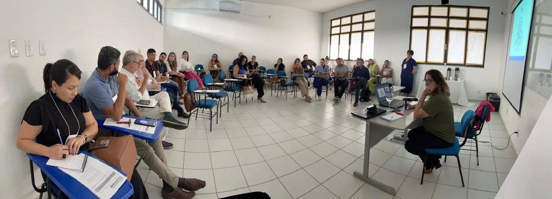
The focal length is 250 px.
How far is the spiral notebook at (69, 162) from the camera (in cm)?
125.6
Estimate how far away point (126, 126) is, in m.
1.889
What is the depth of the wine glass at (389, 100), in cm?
290.4
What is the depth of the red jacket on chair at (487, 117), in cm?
279.1
